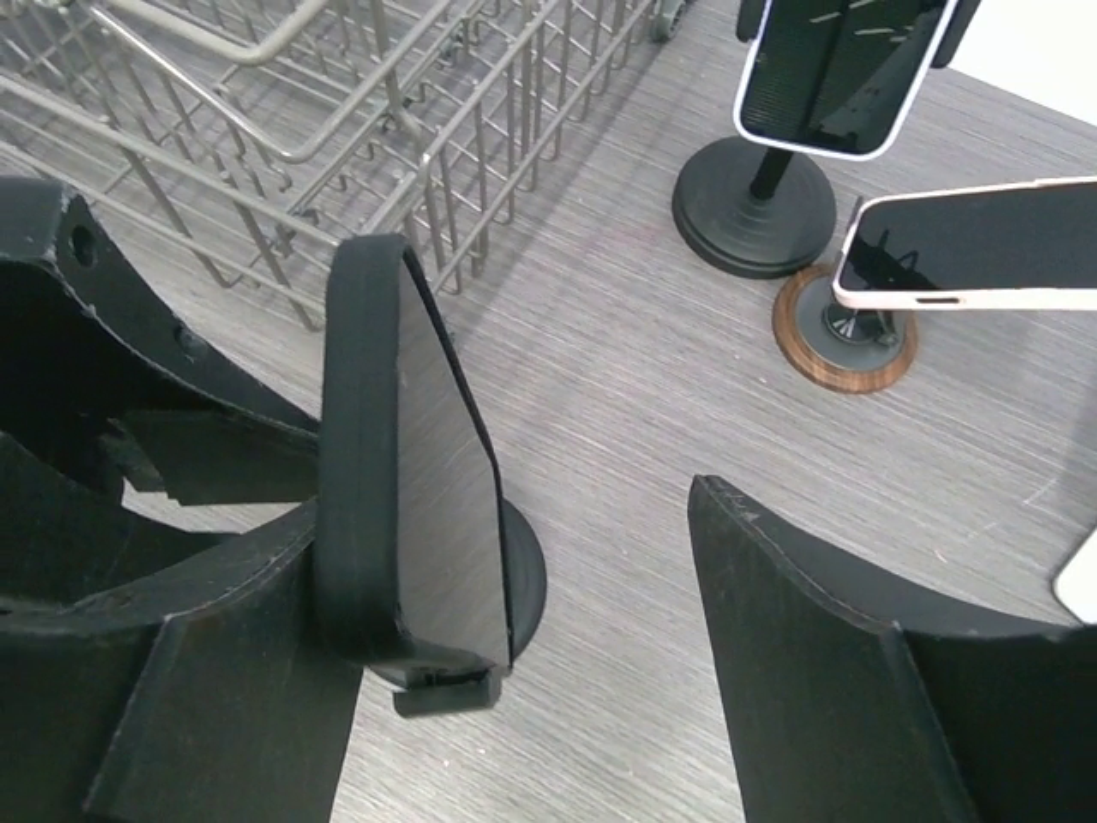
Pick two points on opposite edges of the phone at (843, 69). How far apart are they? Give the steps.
True size ~ 7.4 cm
Opposite edges: (750, 54), (920, 83)
Size in the image = sqrt((920 - 750)**2 + (83 - 54)**2) = 172 px
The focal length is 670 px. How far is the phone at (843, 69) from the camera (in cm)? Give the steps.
Depth = focal length * true size / size in the image = 670 * 7.4 / 172 = 28.8 cm
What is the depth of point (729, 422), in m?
0.41
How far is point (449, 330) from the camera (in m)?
0.42
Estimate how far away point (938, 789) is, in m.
0.06
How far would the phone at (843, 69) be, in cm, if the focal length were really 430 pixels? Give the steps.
Depth = focal length * true size / size in the image = 430 * 7.4 / 172 = 18.5 cm
